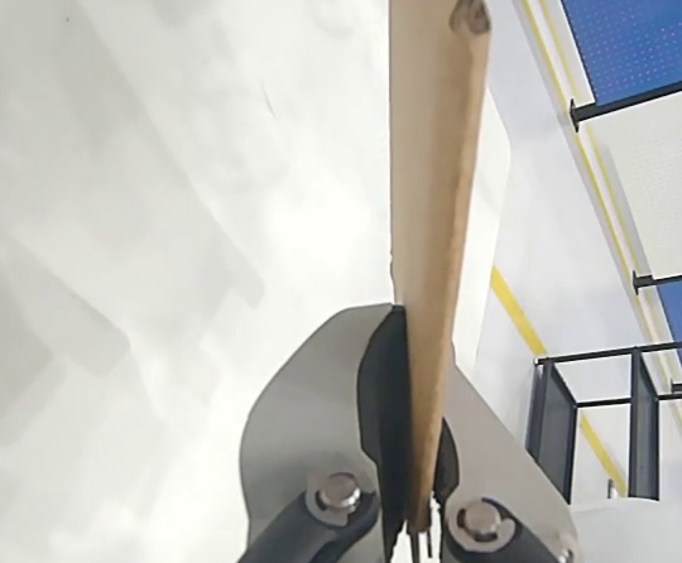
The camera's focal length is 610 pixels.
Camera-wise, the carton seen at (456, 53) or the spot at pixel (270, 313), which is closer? the carton seen at (456, 53)
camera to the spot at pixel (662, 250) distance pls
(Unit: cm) ~365.8 centimetres
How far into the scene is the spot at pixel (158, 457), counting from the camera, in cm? ~25.2 centimetres
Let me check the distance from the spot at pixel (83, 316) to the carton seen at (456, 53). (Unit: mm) ~207 millimetres
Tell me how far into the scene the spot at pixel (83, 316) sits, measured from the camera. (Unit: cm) ~23.9 centimetres
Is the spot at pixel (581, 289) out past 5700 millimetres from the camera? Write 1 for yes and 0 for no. 0
